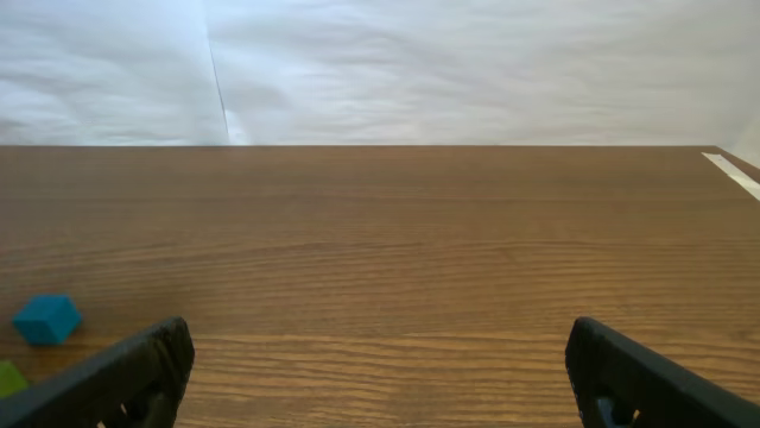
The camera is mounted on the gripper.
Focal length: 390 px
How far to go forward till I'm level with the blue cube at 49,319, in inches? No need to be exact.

about 6 inches

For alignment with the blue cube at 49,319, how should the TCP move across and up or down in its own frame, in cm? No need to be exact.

25 centimetres to the left, 13 centimetres down

